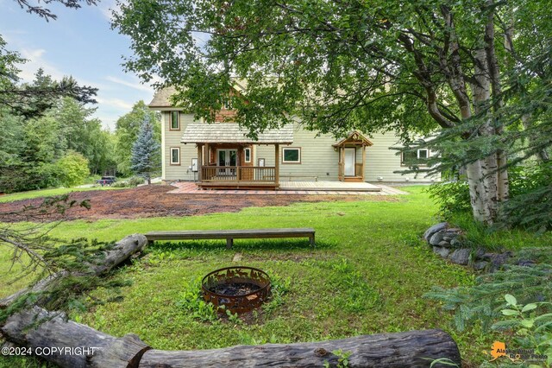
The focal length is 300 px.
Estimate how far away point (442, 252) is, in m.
5.840
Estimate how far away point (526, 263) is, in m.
4.117
